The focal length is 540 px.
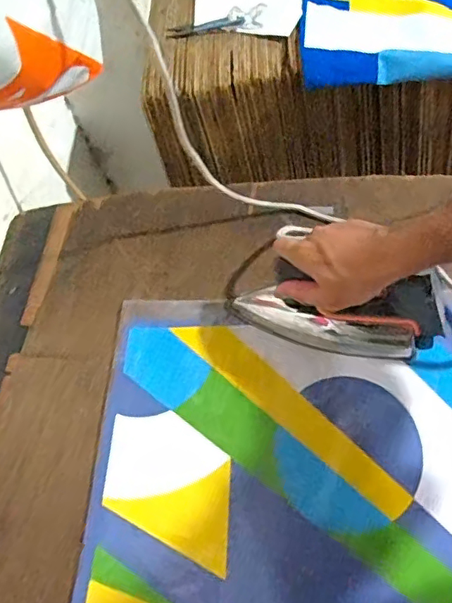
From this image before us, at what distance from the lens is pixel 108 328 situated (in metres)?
0.643

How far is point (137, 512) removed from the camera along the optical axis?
0.544 m

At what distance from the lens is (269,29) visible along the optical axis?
2.503 feet

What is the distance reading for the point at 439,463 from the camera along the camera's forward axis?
515 millimetres

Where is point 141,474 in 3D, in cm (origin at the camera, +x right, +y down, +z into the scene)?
(-8.1, 16.7, 56.0)

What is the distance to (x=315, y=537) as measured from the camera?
20.05 inches

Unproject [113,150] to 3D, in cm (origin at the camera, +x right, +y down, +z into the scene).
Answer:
(-21.3, -29.1, 102.4)

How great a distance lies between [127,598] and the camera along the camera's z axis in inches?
20.15

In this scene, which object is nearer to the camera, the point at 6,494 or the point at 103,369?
the point at 6,494

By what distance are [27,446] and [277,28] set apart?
640mm

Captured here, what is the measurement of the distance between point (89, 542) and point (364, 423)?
0.280 metres

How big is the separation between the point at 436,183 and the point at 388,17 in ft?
1.020

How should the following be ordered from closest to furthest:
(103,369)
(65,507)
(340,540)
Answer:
(340,540)
(65,507)
(103,369)

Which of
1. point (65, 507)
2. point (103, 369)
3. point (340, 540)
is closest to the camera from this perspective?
point (340, 540)

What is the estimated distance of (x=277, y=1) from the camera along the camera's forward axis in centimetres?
78.2

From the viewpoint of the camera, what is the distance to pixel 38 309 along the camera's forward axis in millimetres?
675

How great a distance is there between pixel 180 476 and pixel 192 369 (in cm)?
10.7

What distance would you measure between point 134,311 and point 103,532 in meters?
0.227

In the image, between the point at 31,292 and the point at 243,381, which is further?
the point at 31,292

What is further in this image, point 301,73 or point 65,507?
point 301,73

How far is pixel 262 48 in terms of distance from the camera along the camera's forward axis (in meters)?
0.759

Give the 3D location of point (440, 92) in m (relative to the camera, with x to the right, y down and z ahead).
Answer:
(0.312, -0.304, 0.736)

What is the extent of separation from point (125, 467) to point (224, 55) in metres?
0.561
